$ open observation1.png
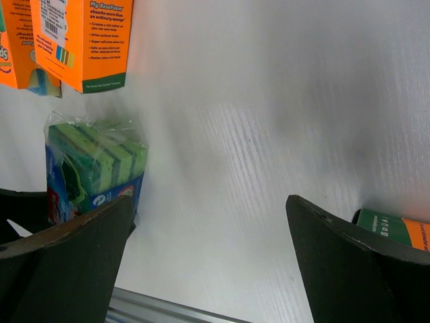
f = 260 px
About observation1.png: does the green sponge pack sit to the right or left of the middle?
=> Left
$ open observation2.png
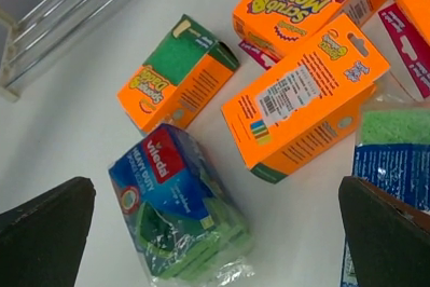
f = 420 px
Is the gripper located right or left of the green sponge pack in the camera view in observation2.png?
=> Left
